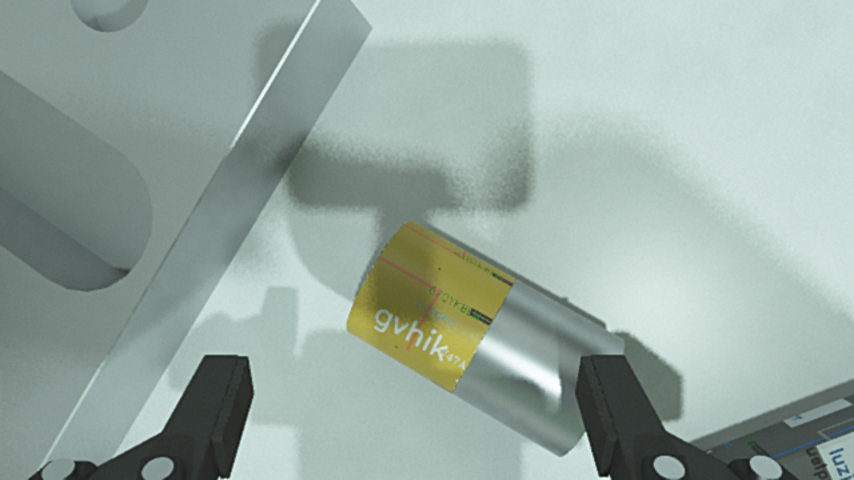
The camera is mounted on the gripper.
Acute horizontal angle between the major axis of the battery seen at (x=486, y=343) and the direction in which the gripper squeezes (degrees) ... 29 degrees
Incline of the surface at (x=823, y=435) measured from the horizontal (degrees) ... 89 degrees
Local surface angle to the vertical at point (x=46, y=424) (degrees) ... 90 degrees
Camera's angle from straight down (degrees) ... 9 degrees
